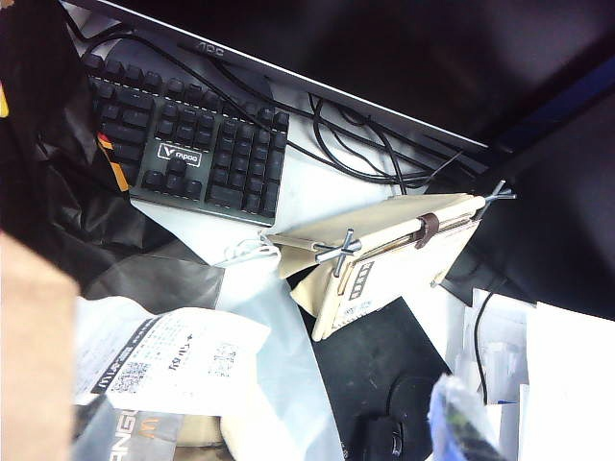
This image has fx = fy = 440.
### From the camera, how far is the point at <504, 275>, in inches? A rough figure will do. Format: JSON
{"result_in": 23}

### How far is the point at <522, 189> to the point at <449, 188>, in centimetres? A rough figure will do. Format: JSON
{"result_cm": 15}

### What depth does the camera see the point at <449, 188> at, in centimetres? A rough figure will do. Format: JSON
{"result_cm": 62}

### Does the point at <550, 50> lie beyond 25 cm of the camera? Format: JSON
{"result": true}

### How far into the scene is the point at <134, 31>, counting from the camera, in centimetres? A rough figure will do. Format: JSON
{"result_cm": 50}

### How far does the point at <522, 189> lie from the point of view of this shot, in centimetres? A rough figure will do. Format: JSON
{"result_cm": 47}

